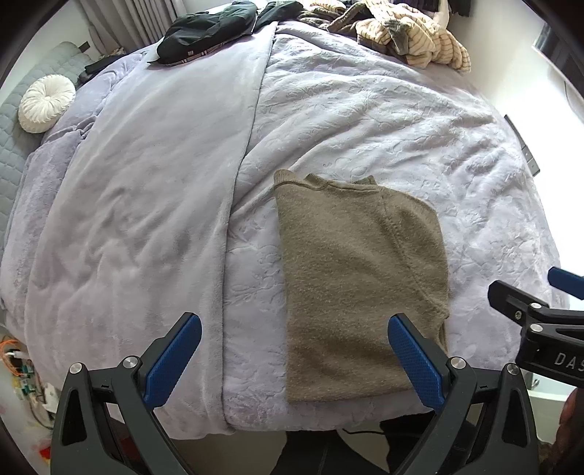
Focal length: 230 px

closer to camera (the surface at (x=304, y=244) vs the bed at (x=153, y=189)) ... the surface at (x=304, y=244)
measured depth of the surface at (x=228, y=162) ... 0.341 meters
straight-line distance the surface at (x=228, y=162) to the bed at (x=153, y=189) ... 0.144 meters
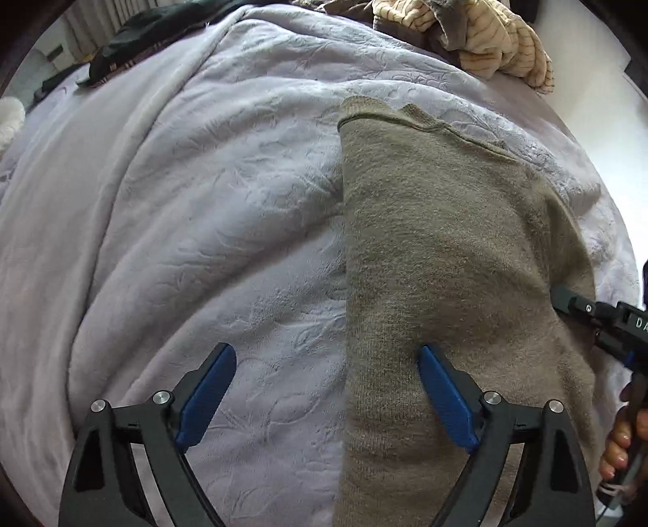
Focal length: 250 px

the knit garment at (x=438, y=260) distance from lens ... 0.112 meters
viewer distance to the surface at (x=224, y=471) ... 0.107 meters
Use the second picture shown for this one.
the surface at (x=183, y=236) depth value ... 0.146 meters
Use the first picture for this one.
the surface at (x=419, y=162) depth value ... 0.342 meters
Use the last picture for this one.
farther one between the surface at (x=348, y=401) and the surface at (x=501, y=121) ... the surface at (x=501, y=121)
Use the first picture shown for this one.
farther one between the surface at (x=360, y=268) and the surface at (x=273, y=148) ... the surface at (x=273, y=148)
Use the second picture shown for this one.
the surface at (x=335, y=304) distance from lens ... 0.148 meters
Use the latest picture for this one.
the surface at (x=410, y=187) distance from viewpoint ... 0.129 meters
